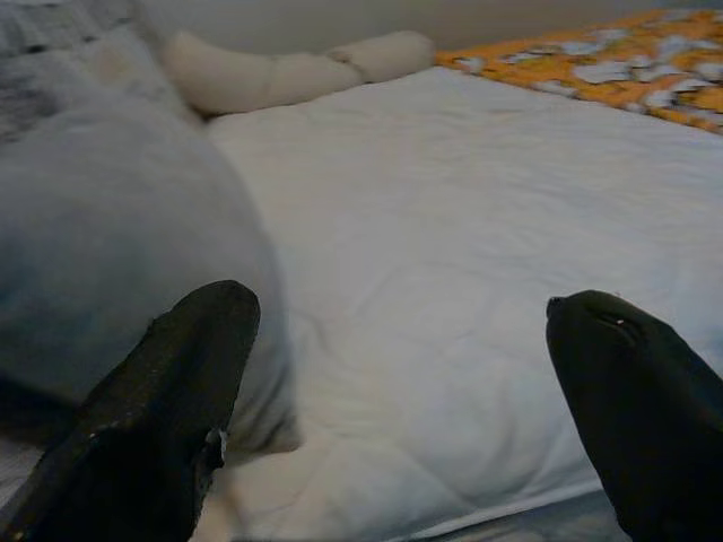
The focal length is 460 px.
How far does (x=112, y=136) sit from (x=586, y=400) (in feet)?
1.251

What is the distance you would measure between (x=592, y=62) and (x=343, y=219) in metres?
0.830

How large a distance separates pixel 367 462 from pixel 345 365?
86 mm

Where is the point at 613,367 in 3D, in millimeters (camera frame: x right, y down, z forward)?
(41, 15, 77)

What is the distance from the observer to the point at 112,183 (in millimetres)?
302

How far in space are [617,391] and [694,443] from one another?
1.5cm

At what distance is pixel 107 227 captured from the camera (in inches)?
10.72

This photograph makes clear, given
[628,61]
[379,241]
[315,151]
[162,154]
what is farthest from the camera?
[628,61]

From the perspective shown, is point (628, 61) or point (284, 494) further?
point (628, 61)

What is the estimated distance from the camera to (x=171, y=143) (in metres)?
0.406

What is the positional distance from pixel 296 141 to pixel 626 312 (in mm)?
916

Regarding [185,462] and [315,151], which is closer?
[185,462]

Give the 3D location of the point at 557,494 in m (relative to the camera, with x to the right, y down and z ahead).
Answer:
(0.152, 0.175, 0.369)

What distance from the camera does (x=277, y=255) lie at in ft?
1.849

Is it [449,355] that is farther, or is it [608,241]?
[608,241]

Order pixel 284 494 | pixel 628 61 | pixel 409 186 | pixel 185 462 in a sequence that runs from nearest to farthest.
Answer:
pixel 185 462 < pixel 284 494 < pixel 409 186 < pixel 628 61

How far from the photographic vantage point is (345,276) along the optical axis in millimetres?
510

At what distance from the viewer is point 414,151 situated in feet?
2.661

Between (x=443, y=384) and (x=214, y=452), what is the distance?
0.323 metres

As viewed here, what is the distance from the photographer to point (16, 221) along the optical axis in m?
0.242

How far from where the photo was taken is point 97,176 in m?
0.299

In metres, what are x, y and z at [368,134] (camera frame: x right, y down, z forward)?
(0.005, -0.273, 0.906)

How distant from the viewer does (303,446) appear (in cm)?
34.9
